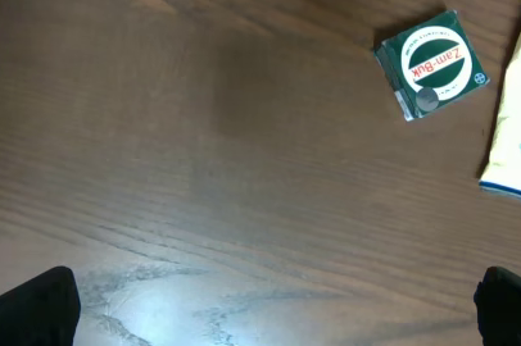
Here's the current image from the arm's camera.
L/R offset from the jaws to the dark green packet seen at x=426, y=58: 111 mm right
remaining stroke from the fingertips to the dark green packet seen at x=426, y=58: 228 mm
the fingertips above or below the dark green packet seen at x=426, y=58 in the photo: below
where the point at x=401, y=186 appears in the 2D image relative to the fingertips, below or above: above
